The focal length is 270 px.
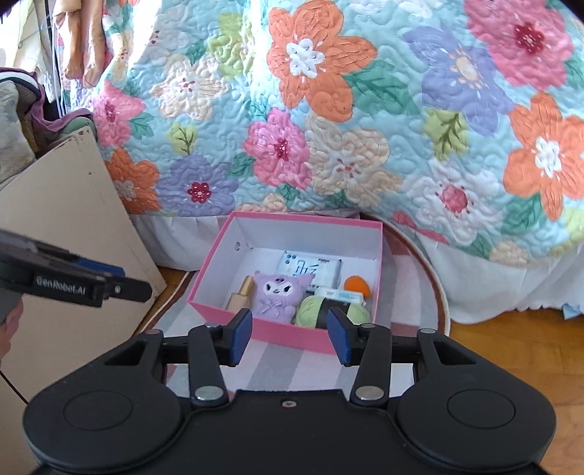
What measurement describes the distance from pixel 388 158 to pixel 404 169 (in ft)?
0.087

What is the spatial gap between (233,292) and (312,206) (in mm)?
219

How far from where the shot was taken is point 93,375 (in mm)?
54

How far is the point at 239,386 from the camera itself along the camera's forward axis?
15.98 inches

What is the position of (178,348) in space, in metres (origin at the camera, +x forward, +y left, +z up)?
(0.085, 0.038, -0.033)

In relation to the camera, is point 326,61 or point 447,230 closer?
point 326,61

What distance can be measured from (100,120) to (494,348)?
35.53 inches

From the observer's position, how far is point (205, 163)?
1.580ft

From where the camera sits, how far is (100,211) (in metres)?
0.394

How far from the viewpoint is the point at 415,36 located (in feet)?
0.669

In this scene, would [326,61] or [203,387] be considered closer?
[203,387]

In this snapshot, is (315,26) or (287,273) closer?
(315,26)

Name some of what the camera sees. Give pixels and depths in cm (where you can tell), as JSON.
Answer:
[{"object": "rug", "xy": [285, 369], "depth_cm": 42.2}, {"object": "blue-white packet", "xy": [310, 269]}, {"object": "black band", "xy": [321, 311]}, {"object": "pink box", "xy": [219, 311], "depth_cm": 39.8}, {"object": "gold-capped bottle", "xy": [241, 294], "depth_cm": 50.3}, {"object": "floral quilt", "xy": [329, 109], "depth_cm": 32.3}]

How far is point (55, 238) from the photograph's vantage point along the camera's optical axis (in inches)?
12.19

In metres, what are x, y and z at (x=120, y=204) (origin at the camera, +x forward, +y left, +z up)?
(0.434, 0.315, 0.093)

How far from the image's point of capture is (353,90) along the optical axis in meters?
0.287

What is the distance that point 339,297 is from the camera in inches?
17.46

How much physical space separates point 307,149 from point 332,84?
0.403 ft
